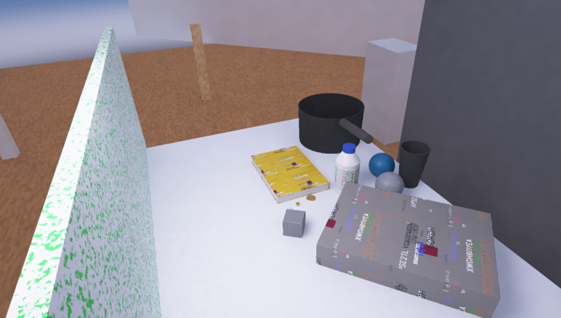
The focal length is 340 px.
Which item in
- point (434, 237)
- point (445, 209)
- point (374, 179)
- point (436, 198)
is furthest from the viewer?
point (374, 179)

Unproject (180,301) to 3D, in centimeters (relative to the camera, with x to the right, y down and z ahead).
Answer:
(-17.6, 25.2, 59.5)

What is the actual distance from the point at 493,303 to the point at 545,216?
0.597 meters

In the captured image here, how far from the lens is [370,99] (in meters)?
2.269

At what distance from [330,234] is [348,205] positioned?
0.099 metres

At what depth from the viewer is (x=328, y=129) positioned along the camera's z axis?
0.961 meters

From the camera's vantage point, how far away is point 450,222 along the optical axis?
26.05 inches

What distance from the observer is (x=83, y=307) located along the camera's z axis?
229 millimetres

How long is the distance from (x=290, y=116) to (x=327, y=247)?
6.935 feet

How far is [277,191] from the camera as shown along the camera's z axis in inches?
32.44

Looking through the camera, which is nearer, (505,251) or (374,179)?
(505,251)

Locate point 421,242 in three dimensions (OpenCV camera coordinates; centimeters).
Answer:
(26.1, 15.3, 62.1)

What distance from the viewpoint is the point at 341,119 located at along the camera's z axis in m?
0.941

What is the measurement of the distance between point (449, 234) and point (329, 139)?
1.426ft

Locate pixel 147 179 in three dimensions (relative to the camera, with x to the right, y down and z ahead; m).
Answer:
(-0.348, 0.053, 0.885)

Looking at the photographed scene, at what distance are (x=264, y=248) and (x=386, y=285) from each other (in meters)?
0.246

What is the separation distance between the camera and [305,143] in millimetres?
1031

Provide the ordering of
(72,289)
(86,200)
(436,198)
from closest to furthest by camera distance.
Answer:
(72,289), (86,200), (436,198)

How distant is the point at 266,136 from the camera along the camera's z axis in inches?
43.67

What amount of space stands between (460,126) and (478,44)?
0.271 metres

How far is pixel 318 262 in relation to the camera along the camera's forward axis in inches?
25.62

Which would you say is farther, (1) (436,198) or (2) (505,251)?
(1) (436,198)

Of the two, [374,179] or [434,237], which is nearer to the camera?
[434,237]
